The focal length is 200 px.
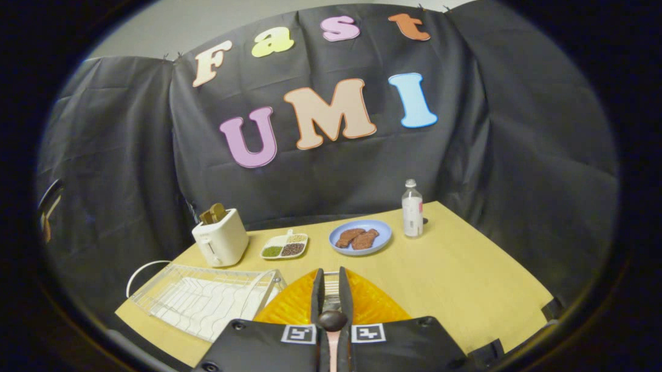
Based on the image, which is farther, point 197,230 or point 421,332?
point 197,230

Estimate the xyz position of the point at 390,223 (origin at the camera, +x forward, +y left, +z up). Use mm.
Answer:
(686, -214, -152)

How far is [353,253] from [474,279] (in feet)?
1.127

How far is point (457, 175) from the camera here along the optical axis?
2.656 feet

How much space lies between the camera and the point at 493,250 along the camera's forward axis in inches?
14.17

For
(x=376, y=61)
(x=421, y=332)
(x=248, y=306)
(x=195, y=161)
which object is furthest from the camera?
(x=195, y=161)

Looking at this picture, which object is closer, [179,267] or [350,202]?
[179,267]

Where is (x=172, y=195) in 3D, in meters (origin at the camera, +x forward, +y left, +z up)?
(0.946, 0.985, -0.052)

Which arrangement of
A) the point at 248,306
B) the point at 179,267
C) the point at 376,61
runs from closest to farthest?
the point at 248,306
the point at 179,267
the point at 376,61

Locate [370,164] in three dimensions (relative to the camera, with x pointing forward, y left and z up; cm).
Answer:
(86.1, -17.2, 11.1)

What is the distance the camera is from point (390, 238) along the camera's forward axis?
1.940 feet

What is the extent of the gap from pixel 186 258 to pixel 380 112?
3.755ft

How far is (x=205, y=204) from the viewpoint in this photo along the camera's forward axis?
3.294 ft

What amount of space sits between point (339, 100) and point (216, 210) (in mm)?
717

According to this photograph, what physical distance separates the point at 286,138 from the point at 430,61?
843 millimetres

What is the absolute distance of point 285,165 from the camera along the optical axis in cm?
90.0

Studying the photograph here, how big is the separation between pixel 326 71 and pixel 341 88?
0.422ft

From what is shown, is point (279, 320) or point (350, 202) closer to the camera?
point (279, 320)

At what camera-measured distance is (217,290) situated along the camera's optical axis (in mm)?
418

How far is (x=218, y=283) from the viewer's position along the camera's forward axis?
0.452 meters

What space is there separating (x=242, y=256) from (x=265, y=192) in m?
0.390

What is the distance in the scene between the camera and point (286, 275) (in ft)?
1.670

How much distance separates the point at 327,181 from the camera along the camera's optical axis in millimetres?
900
